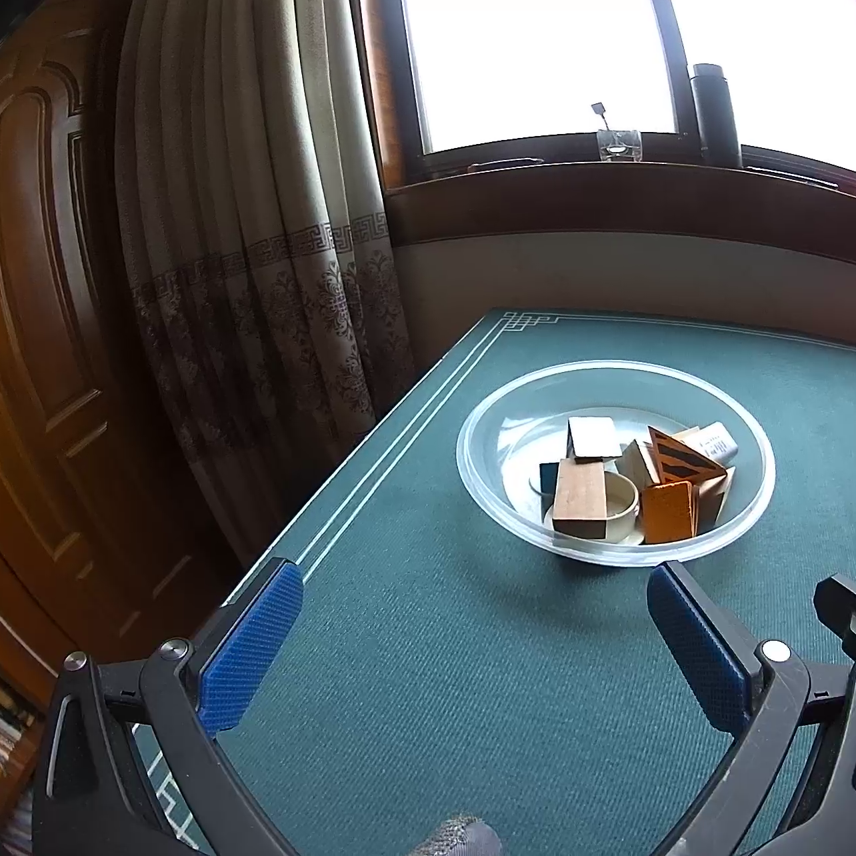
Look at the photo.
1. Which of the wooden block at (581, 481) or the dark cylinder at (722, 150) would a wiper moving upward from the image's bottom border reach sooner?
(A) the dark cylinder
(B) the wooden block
(B)
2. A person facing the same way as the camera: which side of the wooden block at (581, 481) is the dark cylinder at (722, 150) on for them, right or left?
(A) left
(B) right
(B)
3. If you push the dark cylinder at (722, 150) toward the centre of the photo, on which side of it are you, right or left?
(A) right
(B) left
(A)
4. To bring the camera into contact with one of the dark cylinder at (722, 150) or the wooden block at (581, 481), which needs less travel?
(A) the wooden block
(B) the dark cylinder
(A)
